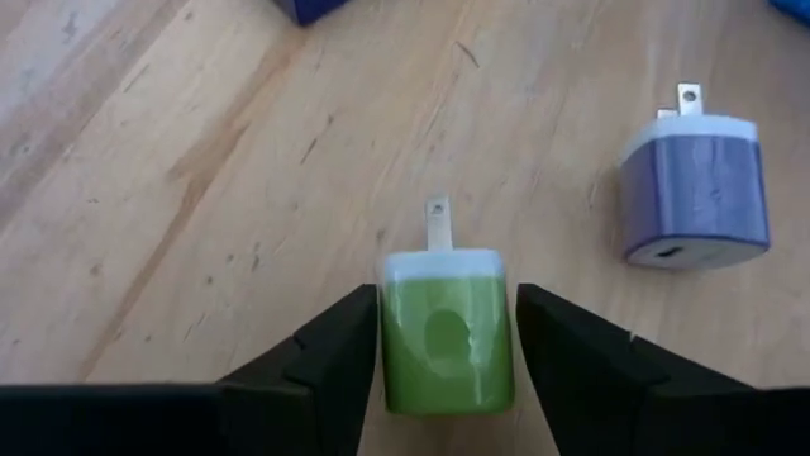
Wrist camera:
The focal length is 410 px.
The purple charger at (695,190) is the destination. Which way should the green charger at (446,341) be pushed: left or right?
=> Right
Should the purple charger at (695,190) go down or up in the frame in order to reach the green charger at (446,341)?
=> Down
